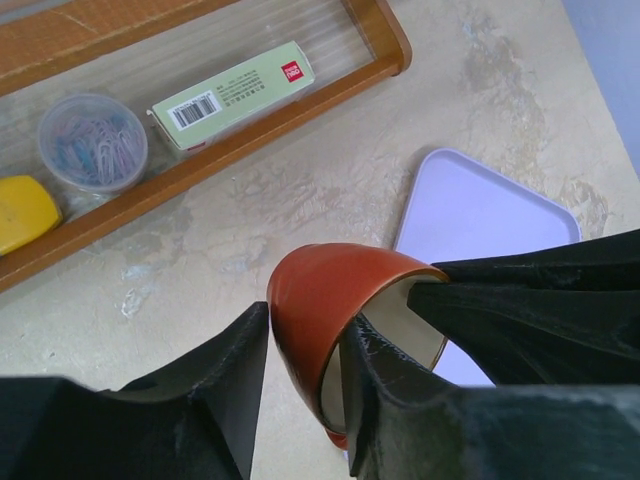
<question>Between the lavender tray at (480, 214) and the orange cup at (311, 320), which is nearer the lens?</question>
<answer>The orange cup</answer>
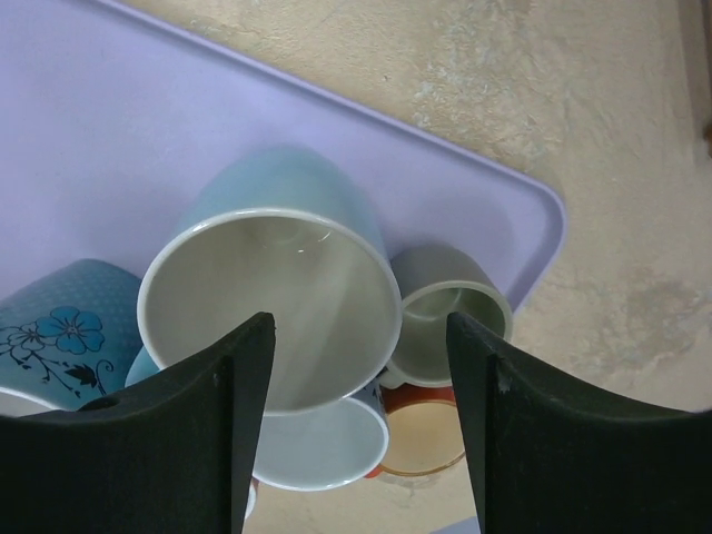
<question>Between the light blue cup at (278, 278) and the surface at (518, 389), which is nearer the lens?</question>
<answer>The surface at (518, 389)</answer>
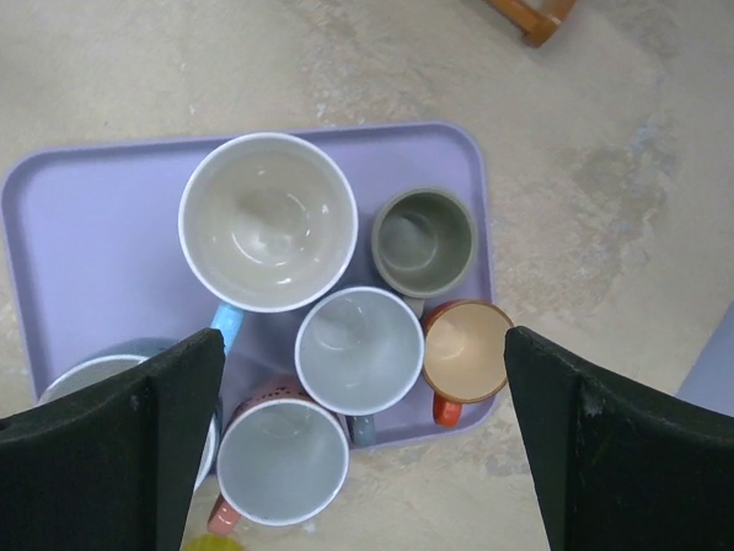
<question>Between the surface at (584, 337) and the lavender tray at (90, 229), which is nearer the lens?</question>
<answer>The lavender tray at (90, 229)</answer>
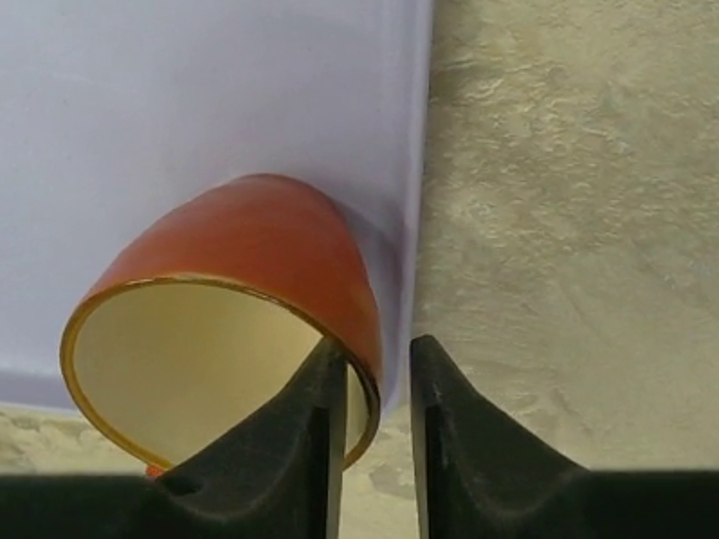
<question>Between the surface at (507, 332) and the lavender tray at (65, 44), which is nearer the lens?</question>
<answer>The lavender tray at (65, 44)</answer>
